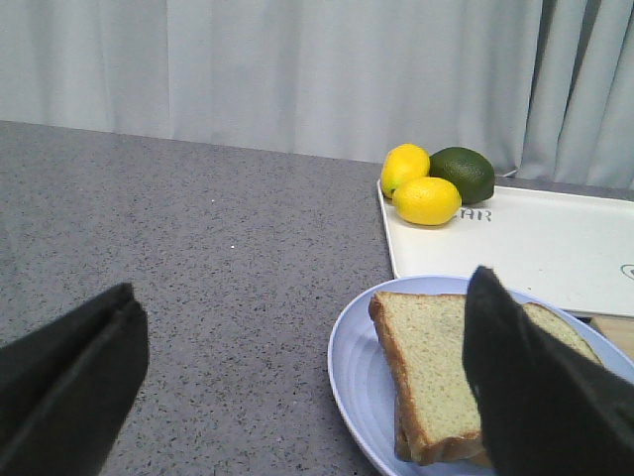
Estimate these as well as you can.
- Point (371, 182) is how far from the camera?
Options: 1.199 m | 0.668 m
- 0.668 m
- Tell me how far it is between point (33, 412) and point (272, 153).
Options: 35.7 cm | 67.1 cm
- 67.1 cm
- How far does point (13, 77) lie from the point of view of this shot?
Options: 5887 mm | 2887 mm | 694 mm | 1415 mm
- 694 mm
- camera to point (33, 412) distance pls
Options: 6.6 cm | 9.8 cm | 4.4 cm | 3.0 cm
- 6.6 cm
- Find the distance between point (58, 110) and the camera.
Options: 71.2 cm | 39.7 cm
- 71.2 cm
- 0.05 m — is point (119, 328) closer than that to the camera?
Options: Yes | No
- No
